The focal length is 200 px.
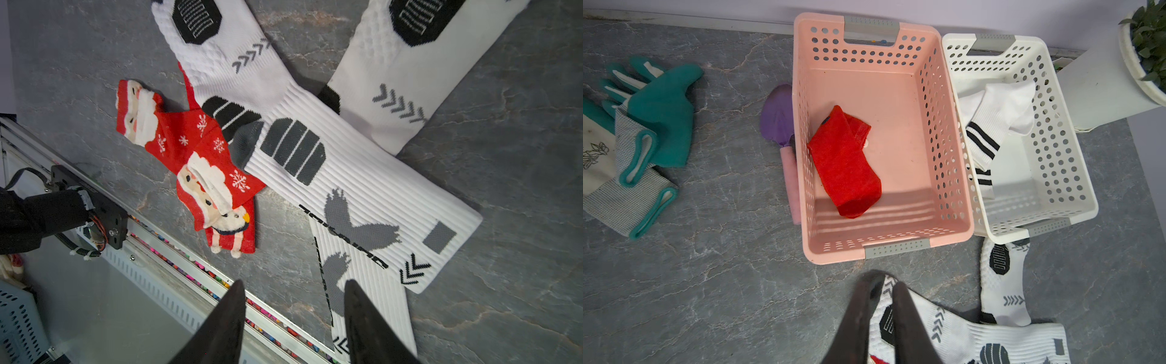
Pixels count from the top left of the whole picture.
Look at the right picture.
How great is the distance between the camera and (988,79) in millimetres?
417

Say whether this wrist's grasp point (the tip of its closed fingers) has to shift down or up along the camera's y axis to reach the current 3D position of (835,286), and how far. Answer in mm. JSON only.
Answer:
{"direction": "down", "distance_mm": 94}

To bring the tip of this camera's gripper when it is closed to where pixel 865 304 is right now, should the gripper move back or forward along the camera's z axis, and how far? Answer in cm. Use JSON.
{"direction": "back", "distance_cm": 1.7}

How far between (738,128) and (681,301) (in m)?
0.222

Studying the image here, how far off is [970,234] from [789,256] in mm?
247

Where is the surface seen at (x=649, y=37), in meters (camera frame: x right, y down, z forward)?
(-0.335, -0.195, 0.300)

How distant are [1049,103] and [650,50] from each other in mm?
637

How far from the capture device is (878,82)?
363 mm

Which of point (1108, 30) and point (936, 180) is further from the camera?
point (1108, 30)

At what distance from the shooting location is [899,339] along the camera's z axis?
0.222 ft

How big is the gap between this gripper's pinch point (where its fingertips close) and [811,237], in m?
0.169

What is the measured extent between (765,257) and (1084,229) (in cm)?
58.2

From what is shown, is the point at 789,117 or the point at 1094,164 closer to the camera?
the point at 789,117

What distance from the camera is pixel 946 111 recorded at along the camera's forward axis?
30.2 centimetres

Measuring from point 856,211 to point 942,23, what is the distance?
39.0 centimetres

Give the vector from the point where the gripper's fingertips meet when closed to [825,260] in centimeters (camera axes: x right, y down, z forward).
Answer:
(-5.6, 3.1, 12.5)

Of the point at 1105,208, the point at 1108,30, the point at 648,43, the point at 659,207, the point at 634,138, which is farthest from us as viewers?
the point at 1108,30

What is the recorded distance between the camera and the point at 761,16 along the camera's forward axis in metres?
0.351

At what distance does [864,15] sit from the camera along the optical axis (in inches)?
14.80

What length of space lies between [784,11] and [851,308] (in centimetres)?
44.4

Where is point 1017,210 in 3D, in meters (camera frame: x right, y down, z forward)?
(0.261, 0.053, 0.380)

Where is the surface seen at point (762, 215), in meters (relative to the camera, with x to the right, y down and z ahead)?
(-0.162, 0.049, 0.291)

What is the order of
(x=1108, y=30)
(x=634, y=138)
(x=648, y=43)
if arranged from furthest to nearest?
(x=1108, y=30) → (x=648, y=43) → (x=634, y=138)

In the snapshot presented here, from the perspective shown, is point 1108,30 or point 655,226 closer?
point 655,226

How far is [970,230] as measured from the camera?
26.1cm

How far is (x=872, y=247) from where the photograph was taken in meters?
0.233

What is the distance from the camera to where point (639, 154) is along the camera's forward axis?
0.237m
